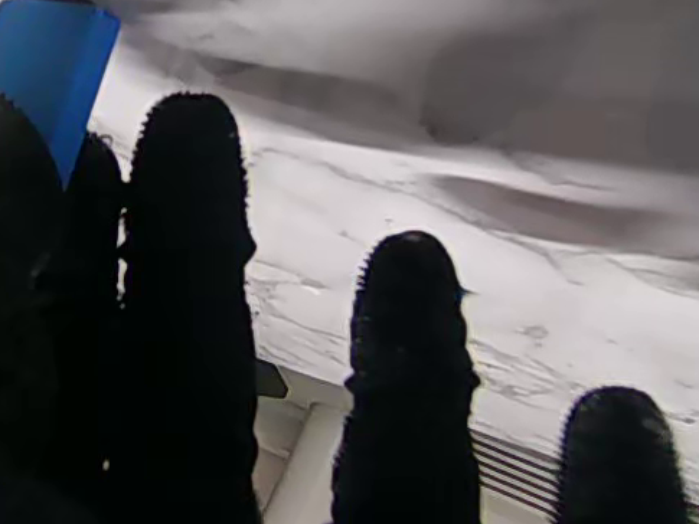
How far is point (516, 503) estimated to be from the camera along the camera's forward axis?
596 millimetres

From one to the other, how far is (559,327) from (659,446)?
0.065 m

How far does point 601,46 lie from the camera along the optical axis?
8.8 cm

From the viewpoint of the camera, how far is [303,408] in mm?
684

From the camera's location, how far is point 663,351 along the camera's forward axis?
207mm

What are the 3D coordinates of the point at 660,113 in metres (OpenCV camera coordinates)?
(0.034, -0.017, 0.098)

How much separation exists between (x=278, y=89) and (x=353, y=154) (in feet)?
0.078

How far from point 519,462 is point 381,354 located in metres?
0.480

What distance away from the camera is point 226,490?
0.365 feet

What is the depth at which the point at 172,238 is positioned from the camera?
110 mm

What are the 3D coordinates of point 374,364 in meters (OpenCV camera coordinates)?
(0.003, 0.019, 0.150)

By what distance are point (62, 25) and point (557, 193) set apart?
0.079 m

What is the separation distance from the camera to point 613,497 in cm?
14.7

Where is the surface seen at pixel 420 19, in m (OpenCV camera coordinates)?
(0.008, -0.027, 0.091)

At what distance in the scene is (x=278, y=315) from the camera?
0.372 meters

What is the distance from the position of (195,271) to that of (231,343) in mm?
12

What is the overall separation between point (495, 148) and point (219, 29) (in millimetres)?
43

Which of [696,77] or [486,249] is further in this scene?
[486,249]

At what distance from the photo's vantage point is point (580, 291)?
7.07 inches
